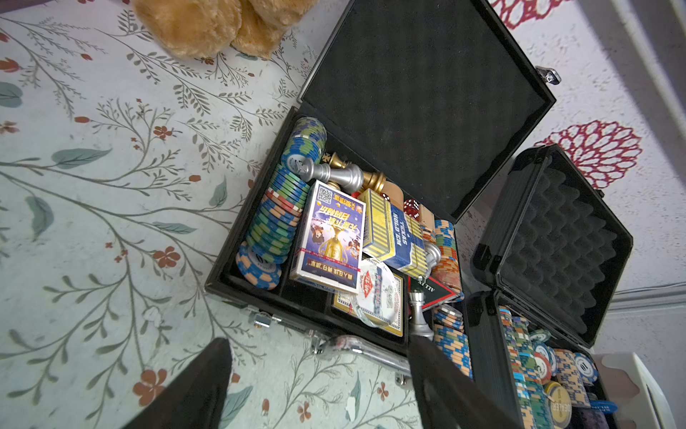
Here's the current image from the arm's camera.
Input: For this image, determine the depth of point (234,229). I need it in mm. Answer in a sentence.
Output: Point (234,229) lies at roughly 175 mm from the camera.
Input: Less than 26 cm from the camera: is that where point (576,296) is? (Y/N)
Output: N.
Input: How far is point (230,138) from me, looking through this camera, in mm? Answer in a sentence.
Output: Looking through the camera, point (230,138) is about 238 mm away.
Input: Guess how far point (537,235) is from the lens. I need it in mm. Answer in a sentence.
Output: Seen from the camera, point (537,235) lies at a depth of 357 mm.
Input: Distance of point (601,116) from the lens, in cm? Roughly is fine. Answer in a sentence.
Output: The estimated depth of point (601,116) from the camera is 38 cm.
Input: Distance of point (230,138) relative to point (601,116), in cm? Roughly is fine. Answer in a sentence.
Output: The vector from point (601,116) to point (230,138) has a length of 56 cm.
